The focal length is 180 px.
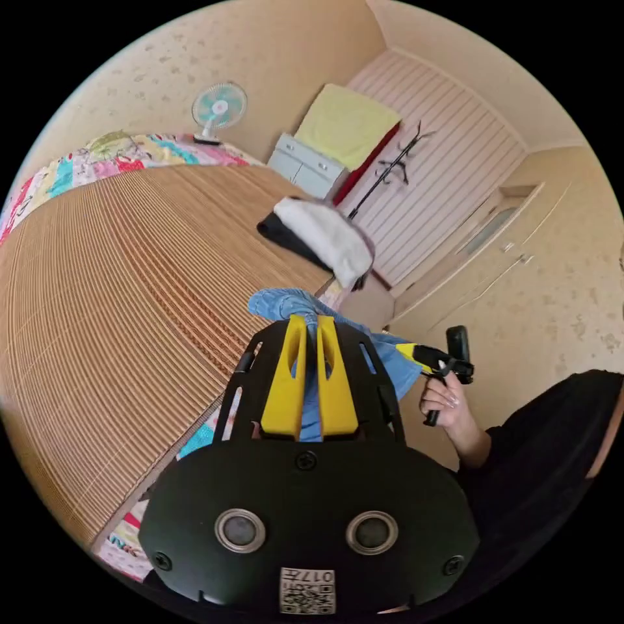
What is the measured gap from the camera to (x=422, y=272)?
240.2 cm

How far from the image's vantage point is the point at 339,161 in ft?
5.500

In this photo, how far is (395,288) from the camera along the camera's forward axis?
2.742m

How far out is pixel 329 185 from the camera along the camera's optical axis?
178.7 centimetres

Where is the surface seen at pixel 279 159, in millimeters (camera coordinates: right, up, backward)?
(-429, 1968, -1724)

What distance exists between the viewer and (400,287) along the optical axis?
268.9 centimetres

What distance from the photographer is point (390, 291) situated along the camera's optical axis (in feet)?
9.196

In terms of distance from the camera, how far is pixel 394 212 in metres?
2.144

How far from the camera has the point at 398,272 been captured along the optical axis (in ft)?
8.669

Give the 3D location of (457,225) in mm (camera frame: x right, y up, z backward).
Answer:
(1956, 1291, -1870)

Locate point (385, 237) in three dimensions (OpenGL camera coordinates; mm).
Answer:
(1022, 1198, -2407)

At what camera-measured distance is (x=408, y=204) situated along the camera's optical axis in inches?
78.58
